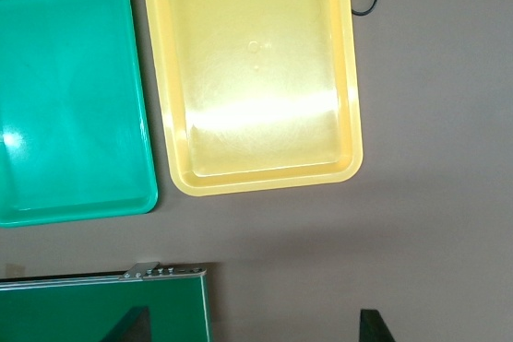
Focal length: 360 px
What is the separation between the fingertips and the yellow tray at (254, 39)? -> Roughly 424 millimeters.
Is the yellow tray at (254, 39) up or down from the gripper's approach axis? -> Up.
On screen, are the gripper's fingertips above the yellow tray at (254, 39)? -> No.
